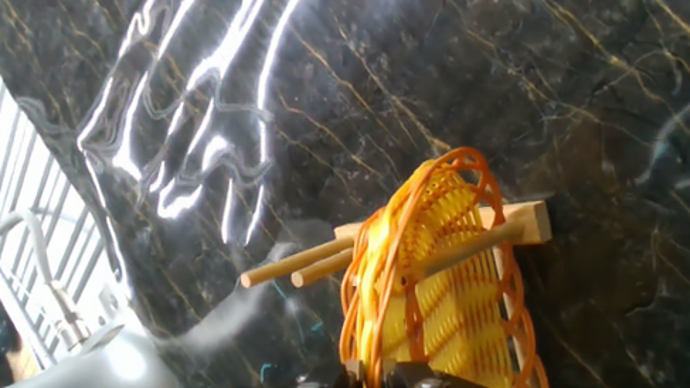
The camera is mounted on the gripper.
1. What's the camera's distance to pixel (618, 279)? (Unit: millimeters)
331 mm.
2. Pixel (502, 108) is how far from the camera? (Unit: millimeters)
353 mm.
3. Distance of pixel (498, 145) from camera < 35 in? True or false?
True.
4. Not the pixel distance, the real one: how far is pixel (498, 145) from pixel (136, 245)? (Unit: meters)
0.428 m.
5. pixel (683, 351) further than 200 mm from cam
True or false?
True.
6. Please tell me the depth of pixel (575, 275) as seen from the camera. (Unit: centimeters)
34.7 cm.
